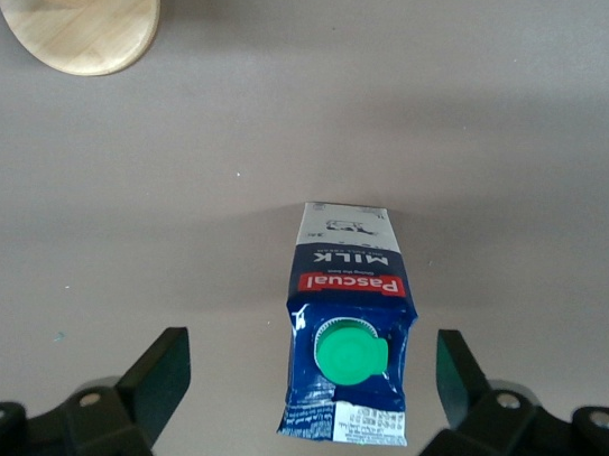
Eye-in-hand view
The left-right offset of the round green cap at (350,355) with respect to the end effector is 1.5 centimeters right.
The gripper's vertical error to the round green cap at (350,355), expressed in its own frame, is 2.3 centimeters down.
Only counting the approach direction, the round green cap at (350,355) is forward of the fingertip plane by 4.8 centimeters.
